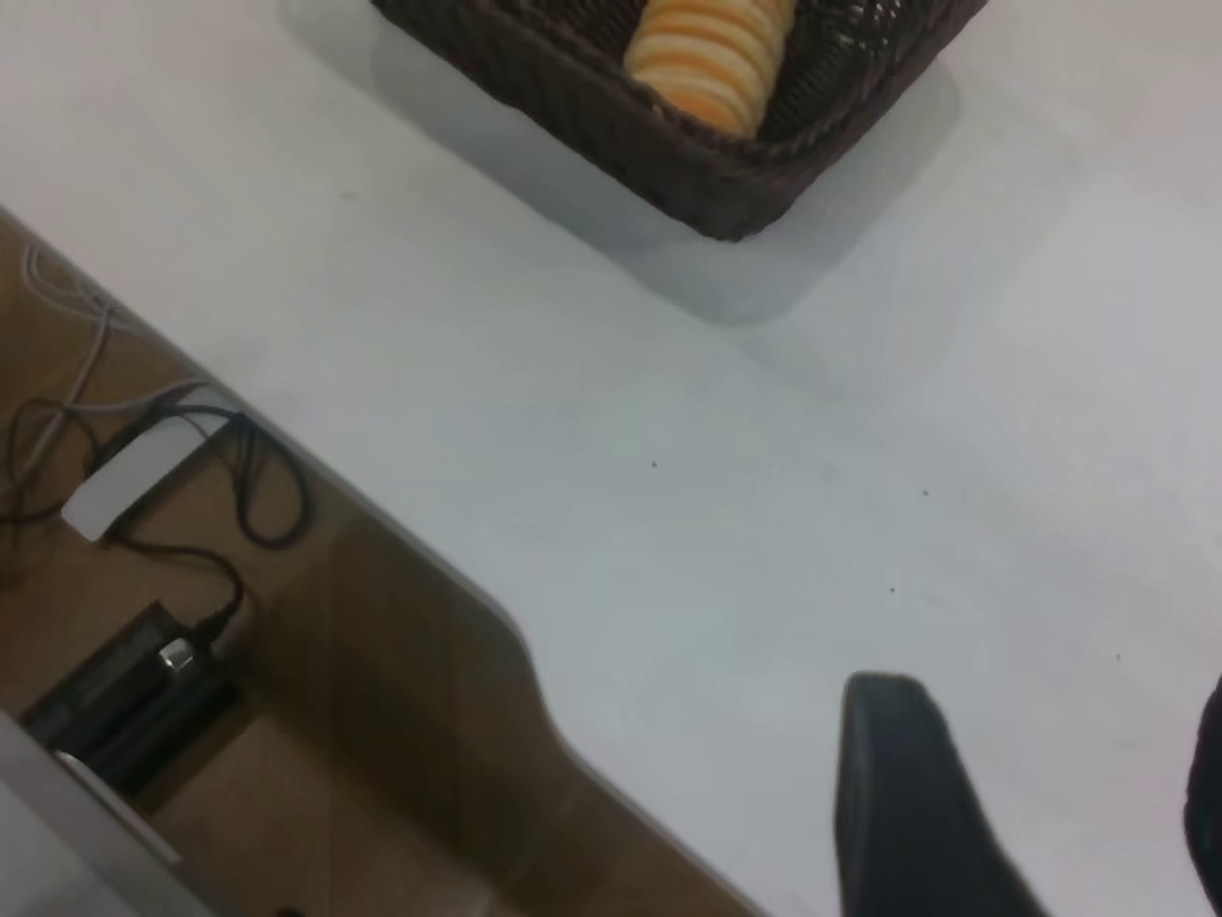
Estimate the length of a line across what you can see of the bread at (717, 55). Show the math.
Actual span: about 6.4 cm
Edge pixels: (635, 32), (778, 73)
Span in pixels = sqrt((778 - 635)^2 + (73 - 32)^2) = 149 px
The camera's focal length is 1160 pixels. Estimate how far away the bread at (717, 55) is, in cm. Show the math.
Depth = focal length * actual span / span in pixels = 1160 * 6.4 / 149 = 49.8 cm
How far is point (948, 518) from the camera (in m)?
0.460
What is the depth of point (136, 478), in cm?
133.6
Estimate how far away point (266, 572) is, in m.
1.302
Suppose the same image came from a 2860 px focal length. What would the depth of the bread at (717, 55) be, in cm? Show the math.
Depth = focal length * actual span / span in pixels = 2860 * 6.4 / 149 = 122.8 cm
